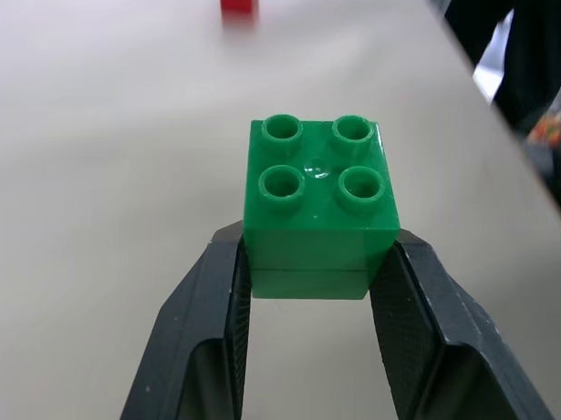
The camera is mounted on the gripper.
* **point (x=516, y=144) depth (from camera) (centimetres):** 25.3
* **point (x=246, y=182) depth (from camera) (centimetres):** 8.0
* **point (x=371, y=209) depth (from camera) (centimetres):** 7.3
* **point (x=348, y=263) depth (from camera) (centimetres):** 8.3
